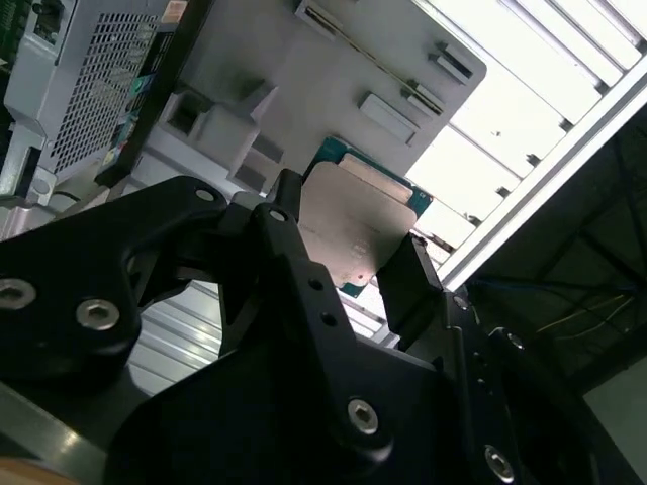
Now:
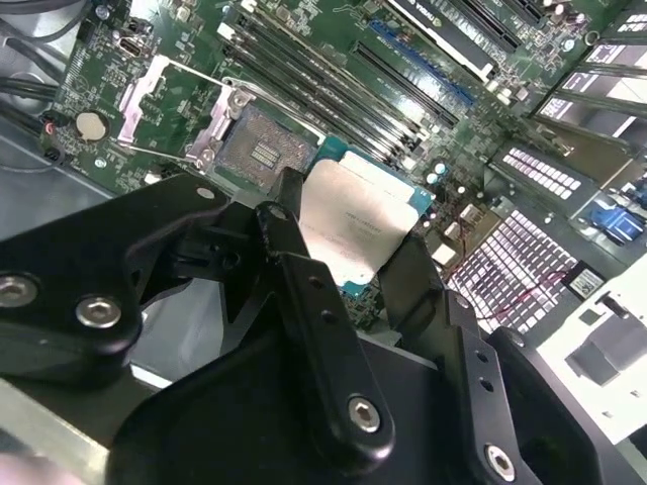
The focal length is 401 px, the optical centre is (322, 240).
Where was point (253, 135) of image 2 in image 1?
out of view
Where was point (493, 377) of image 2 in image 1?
on the gripper
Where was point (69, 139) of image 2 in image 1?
out of view
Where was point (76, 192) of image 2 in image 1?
out of view
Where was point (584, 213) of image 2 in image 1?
out of view
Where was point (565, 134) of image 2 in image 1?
out of view
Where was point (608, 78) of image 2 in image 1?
out of view
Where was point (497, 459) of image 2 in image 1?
on the gripper
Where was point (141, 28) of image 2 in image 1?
out of view
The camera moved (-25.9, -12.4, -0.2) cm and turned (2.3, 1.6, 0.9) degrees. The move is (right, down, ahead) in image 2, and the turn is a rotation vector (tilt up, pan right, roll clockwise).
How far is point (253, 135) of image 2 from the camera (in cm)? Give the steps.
Same point in image 1: out of view, so can't triangulate
Depth by eye ≈ 29.1 cm
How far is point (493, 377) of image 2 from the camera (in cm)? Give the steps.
Same point in image 1: it moves with the camera, so can't triangulate
Depth by eye ≈ 8.8 cm
